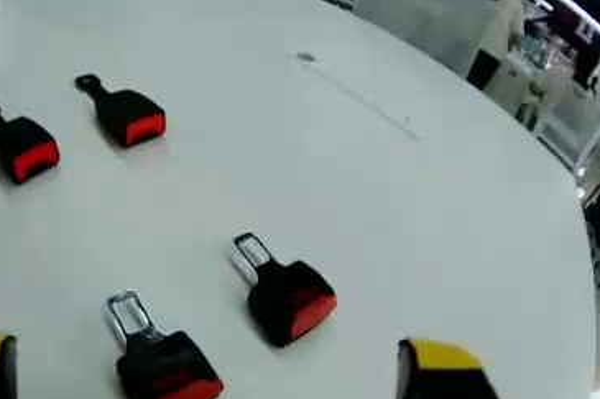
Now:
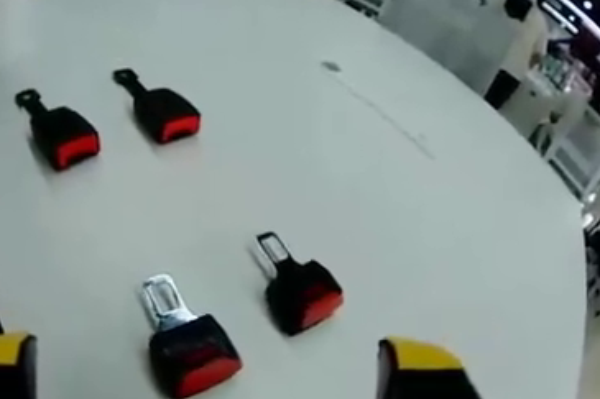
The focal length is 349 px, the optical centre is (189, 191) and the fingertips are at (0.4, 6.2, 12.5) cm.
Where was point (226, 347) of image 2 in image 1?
[202, 368]
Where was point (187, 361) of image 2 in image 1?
[160, 386]
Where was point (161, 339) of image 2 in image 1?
[130, 362]
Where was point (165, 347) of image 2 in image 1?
[135, 371]
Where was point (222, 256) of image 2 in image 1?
[196, 264]
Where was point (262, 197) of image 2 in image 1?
[234, 197]
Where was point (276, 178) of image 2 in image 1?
[252, 177]
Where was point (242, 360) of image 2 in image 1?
[222, 381]
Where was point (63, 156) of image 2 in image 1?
[20, 168]
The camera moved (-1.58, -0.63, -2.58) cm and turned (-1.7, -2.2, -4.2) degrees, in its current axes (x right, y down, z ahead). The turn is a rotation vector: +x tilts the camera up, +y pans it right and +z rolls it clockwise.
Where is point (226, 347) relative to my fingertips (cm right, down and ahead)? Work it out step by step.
Match in image 1: (202, 368)
Lens distortion: too large to triangulate
Depth by eye ≈ 20.5 cm
Right of the camera ≈ 2.3 cm
Down from the camera ≈ 9.9 cm
From the fingertips = (right, down, depth) - fingertips = (2.3, 9.9, 20.5) - (0.4, 6.2, 12.5) = (1.9, 3.7, 8.0) cm
Between the fingers? no
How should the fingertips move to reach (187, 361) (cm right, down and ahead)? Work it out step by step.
Match in image 1: (160, 386)
Lens distortion: too large to triangulate
Depth by eye ≈ 19.5 cm
Right of the camera ≈ -0.1 cm
Down from the camera ≈ 10.3 cm
From the fingertips = (right, down, depth) - fingertips = (-0.1, 10.3, 19.5) - (0.4, 6.2, 12.5) = (-0.5, 4.1, 7.0) cm
Between the fingers? no
